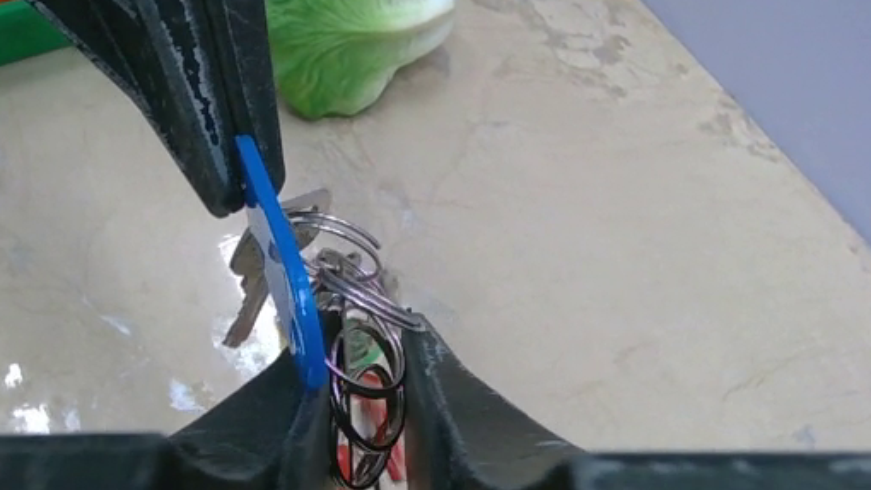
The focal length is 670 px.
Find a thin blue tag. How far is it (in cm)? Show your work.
Location: (286, 275)
Edge pixels: (243, 135), (320, 386)
Apparent size = √((320 − 243)² + (386 − 135)²) = 263 px
Real size ≈ 4.4 cm
Distance from the camera = focal length × real size ÷ apparent size = 670 × 4.4 ÷ 263 = 11.2 cm
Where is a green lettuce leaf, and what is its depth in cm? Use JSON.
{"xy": [354, 19], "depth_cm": 52.5}
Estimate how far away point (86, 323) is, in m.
0.46
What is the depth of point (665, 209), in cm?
56.5
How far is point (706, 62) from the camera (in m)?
0.66
